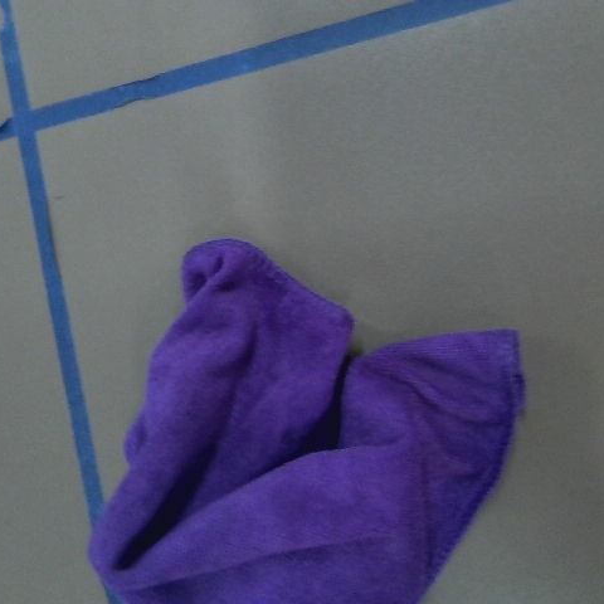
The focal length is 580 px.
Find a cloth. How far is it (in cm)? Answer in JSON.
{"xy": [302, 472], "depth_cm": 19.5}
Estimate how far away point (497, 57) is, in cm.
22.7
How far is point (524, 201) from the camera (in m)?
0.229
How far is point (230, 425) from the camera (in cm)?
22.6
